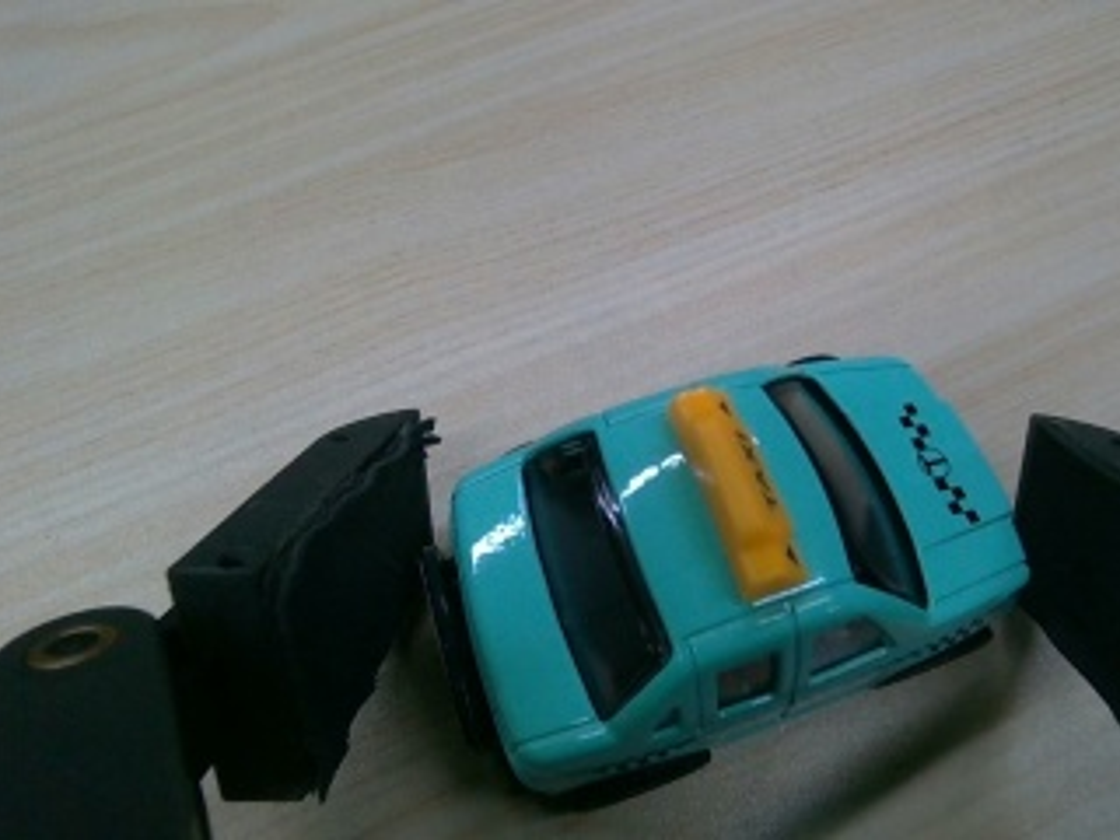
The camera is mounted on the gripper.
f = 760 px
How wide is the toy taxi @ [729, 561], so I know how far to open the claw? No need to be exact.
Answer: Around 3 centimetres, I'd say.
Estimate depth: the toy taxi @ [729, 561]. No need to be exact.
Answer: Depth: 7 centimetres.
